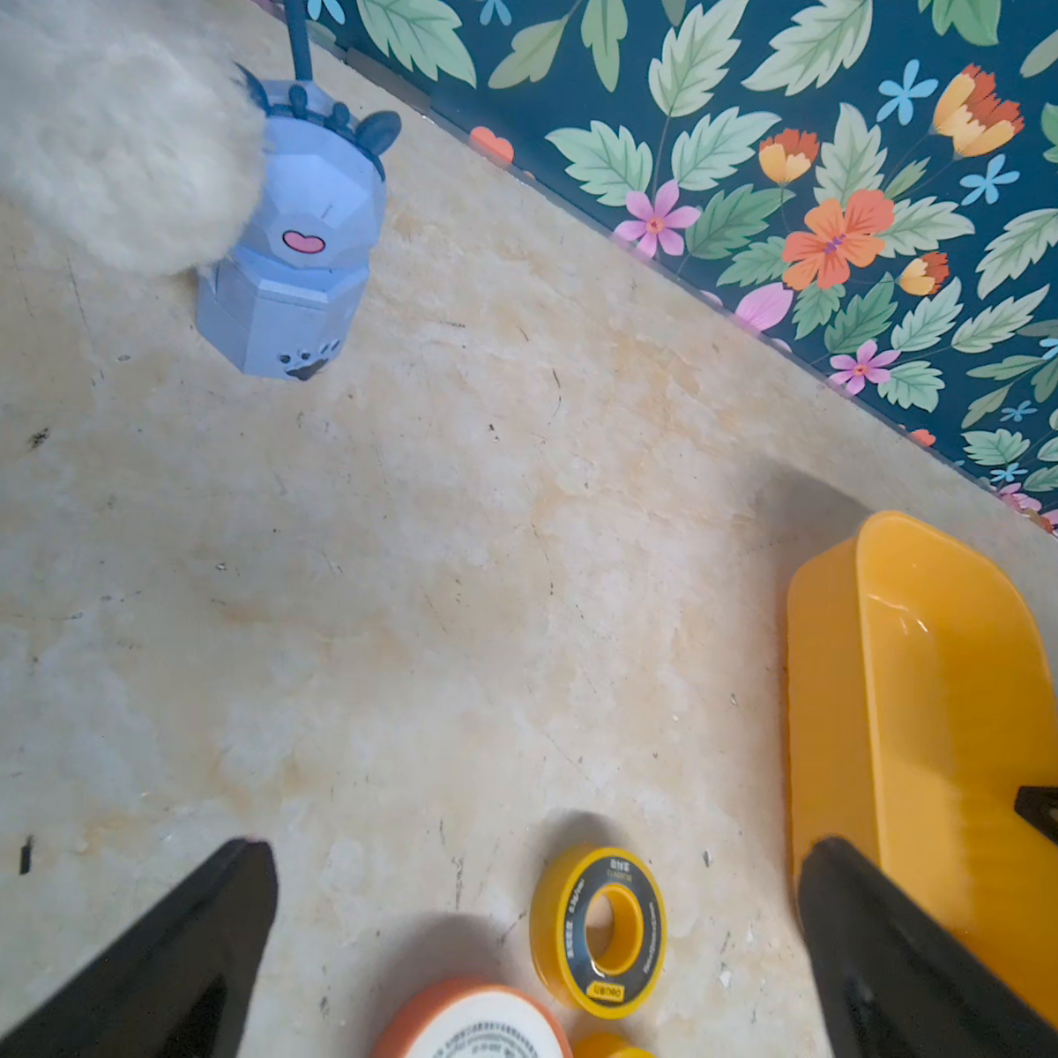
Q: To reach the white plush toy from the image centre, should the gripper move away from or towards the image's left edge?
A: Towards.
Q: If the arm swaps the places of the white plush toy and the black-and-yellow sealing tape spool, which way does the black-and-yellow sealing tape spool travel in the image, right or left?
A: Left.
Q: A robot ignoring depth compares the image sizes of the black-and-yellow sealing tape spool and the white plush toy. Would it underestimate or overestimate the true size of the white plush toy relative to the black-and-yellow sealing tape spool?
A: Overestimate.
